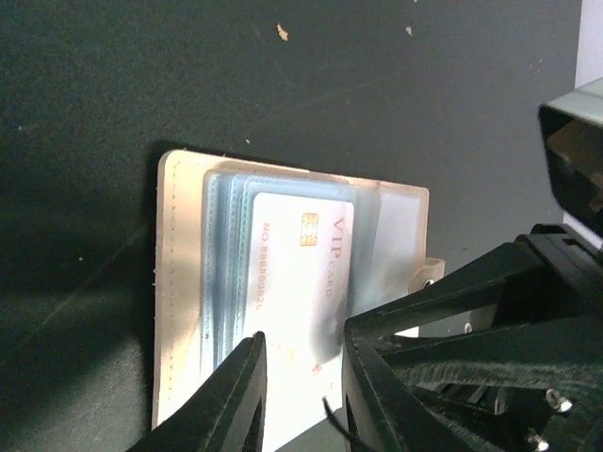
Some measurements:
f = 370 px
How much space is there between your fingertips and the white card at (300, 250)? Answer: 4.2 cm
